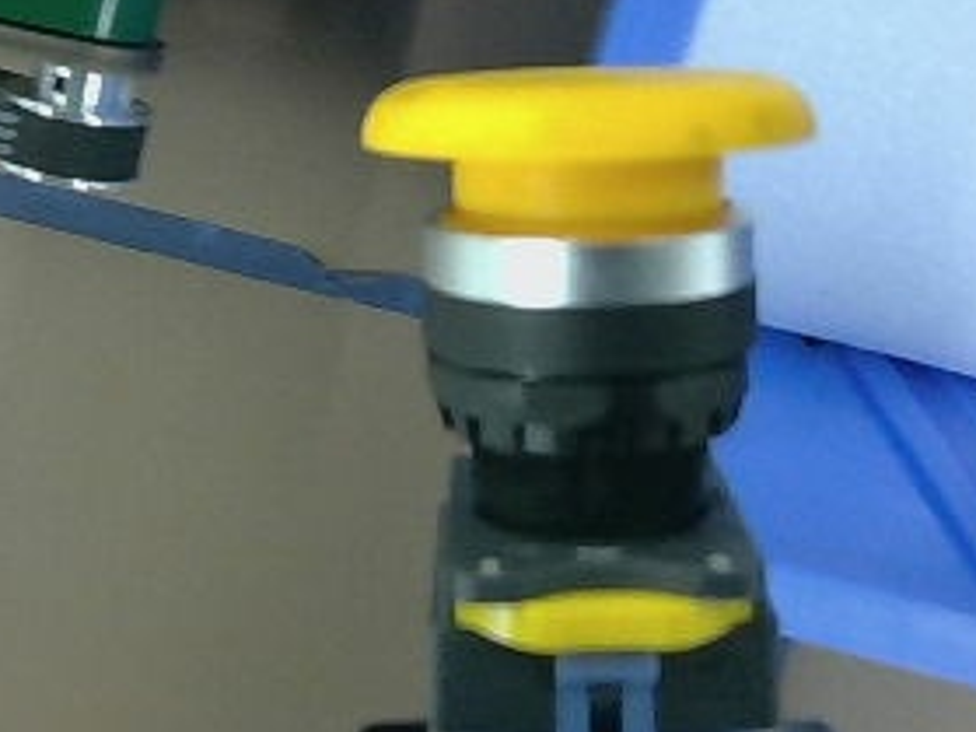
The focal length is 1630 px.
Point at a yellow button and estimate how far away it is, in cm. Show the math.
Position in the image: (571, 148)
Edges: (589, 68), (589, 236)
Size in pixels = 236 − 68 = 168 px
Physical size ≈ 1.4 cm
Depth = focal length × physical size / size in pixels = 1630 × 1.4 / 168 = 13.6 cm
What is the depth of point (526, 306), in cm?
13.0
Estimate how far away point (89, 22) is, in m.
0.296
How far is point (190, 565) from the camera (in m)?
0.401
